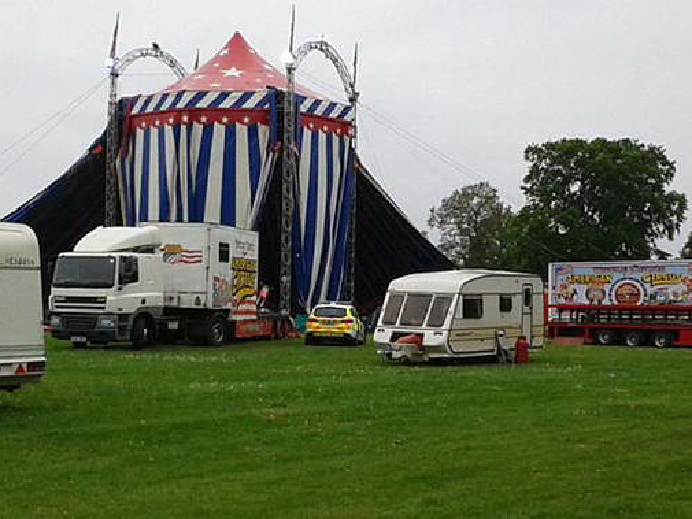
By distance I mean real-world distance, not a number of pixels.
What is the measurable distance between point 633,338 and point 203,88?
19.3 m

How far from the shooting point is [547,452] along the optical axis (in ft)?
38.1

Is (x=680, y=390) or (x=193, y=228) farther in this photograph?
(x=193, y=228)

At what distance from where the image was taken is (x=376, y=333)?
25678mm

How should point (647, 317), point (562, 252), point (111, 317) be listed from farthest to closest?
1. point (562, 252)
2. point (647, 317)
3. point (111, 317)

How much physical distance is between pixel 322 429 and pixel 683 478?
4.62m

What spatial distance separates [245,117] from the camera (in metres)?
42.2

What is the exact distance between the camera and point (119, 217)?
1758 inches

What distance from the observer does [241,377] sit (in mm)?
20238

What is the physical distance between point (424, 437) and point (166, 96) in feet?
107

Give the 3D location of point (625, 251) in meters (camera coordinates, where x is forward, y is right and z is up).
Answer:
(69.00, 17.90, 0.53)

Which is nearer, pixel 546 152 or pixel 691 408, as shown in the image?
pixel 691 408

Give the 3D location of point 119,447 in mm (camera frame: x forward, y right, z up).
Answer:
(11852, -2465, -2048)

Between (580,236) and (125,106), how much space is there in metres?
34.4

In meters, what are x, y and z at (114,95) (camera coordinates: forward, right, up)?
(44.39, -9.39, 6.66)

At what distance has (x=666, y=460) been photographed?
11138 millimetres

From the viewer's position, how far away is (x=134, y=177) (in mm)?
43573

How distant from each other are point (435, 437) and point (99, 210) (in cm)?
3491

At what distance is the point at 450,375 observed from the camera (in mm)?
21050

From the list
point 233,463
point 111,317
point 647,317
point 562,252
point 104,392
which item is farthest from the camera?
point 562,252

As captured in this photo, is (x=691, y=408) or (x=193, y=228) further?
(x=193, y=228)

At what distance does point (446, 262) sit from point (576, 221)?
79.4 feet

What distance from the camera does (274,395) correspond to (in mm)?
16699
